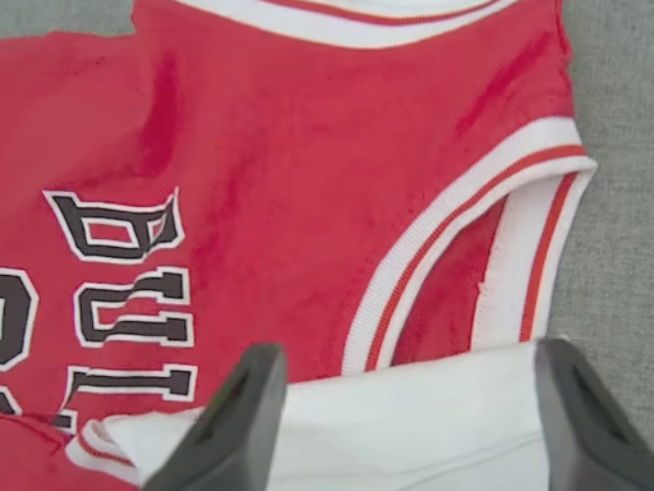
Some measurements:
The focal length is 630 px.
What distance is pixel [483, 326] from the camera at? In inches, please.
about 7.7 in
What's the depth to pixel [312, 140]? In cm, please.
about 23.7 cm
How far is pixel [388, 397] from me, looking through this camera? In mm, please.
about 180 mm
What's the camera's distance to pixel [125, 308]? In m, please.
about 0.242 m
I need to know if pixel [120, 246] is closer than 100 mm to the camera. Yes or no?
no
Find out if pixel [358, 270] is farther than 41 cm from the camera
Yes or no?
no
